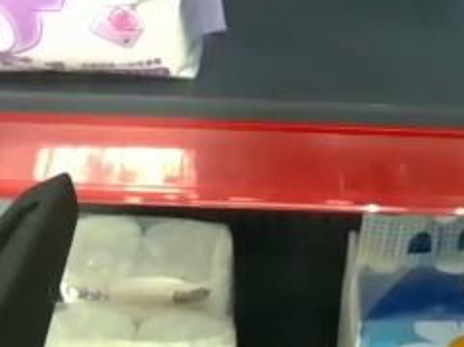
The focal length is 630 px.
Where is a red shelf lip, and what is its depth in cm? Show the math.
Position in the image: (158, 160)
Opposite edges: (275, 208), (278, 125)
Size in pixels = √((278 − 275)² + (208 − 125)²) = 83 px
Actual size ≈ 3.8 cm
Distance from the camera = focal length × actual size / size in pixels = 630 × 3.8 / 83 = 28.8 cm
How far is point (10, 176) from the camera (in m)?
0.292
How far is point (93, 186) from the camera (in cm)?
29.2
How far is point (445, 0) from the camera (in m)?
0.360
